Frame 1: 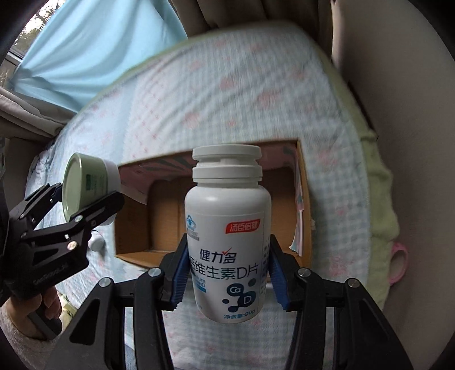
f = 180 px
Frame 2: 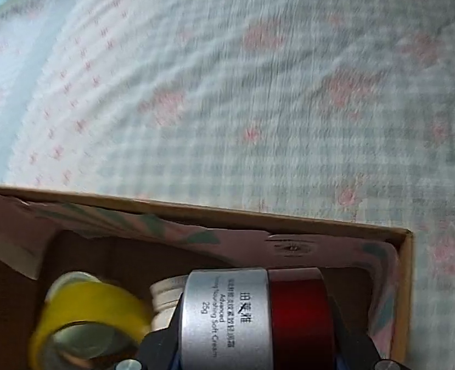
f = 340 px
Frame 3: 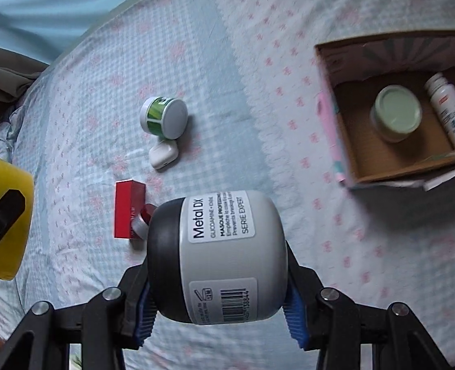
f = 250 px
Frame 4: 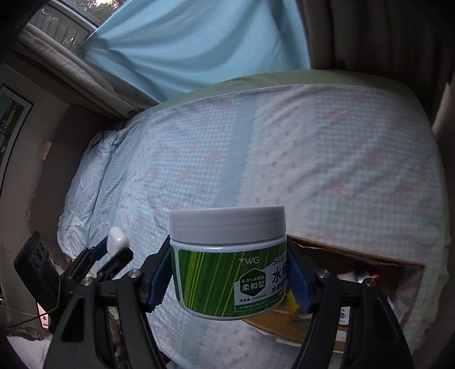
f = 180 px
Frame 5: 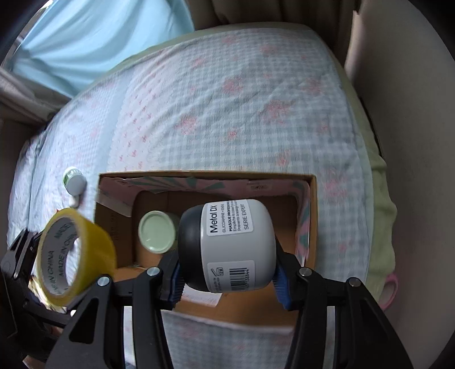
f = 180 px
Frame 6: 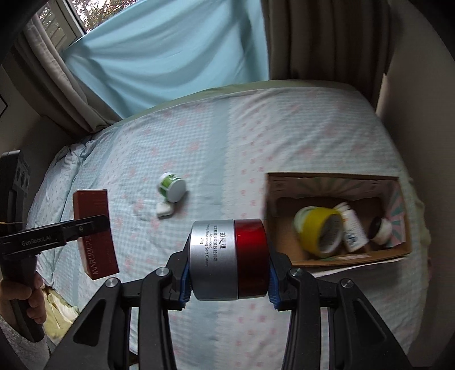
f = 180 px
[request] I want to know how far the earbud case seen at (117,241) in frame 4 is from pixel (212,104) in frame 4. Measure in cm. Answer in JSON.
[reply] {"value_cm": 57.4}
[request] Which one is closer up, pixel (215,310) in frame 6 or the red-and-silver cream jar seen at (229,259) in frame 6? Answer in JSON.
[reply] {"value": "red-and-silver cream jar seen at (229,259) in frame 6"}
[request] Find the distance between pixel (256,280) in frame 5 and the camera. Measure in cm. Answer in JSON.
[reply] {"value_cm": 7.6}
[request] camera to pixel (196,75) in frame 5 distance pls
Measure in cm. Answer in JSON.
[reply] {"value_cm": 33.9}
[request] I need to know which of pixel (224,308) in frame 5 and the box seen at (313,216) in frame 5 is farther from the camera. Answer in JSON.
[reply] {"value": "pixel (224,308) in frame 5"}
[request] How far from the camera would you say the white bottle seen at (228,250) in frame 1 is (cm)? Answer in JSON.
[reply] {"value_cm": 8.3}
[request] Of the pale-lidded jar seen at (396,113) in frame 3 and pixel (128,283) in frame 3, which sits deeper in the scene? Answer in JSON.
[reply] {"value": "pale-lidded jar seen at (396,113) in frame 3"}
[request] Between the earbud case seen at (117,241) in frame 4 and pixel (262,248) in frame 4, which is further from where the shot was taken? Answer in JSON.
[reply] {"value": "earbud case seen at (117,241) in frame 4"}
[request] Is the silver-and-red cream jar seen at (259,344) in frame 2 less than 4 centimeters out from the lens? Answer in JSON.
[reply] {"value": false}
